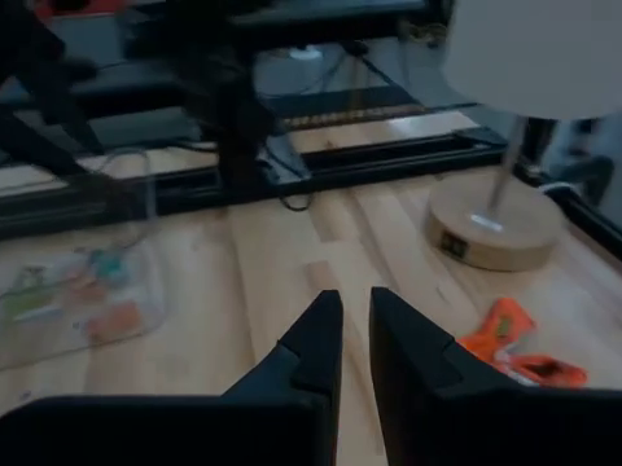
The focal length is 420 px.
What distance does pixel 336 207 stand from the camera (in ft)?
1.712

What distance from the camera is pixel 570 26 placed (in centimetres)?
29.0

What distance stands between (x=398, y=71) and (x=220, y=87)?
10.626 feet

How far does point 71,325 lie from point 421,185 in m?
0.431

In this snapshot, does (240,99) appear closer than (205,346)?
No

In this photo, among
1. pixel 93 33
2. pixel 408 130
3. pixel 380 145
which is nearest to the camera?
pixel 380 145

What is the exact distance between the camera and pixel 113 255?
454 mm

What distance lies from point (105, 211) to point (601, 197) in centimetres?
61.5

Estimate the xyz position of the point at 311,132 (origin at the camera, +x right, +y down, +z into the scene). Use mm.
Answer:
(1, -163, 685)

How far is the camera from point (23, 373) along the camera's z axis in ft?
1.120

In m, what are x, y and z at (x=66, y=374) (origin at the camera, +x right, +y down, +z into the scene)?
(-0.201, 0.117, 0.340)

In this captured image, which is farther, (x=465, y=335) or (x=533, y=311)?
(x=533, y=311)

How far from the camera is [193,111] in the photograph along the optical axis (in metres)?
0.464

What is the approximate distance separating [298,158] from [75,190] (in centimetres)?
28.3

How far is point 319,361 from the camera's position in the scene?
6.8 cm

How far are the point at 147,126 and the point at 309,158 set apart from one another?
0.330m

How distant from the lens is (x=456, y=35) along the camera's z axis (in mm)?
355

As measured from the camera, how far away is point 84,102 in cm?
70.2

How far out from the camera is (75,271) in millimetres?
425

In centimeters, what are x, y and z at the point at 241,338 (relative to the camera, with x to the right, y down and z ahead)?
(-6.1, 9.2, 36.7)

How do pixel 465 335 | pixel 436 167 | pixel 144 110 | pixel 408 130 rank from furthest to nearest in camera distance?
pixel 144 110
pixel 408 130
pixel 436 167
pixel 465 335

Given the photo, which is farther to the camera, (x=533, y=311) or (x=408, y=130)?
(x=408, y=130)

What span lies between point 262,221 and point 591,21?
0.353m
